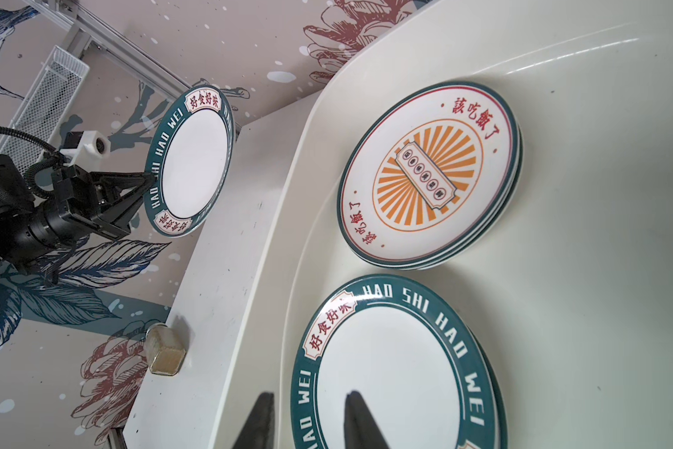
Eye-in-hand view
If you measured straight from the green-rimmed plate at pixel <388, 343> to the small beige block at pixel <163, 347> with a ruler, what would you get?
43.4 centimeters
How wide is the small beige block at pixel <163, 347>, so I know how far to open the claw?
7.4 centimeters
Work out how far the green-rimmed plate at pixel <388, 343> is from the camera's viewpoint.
26.2 centimeters
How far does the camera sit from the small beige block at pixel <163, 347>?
53.2 centimeters
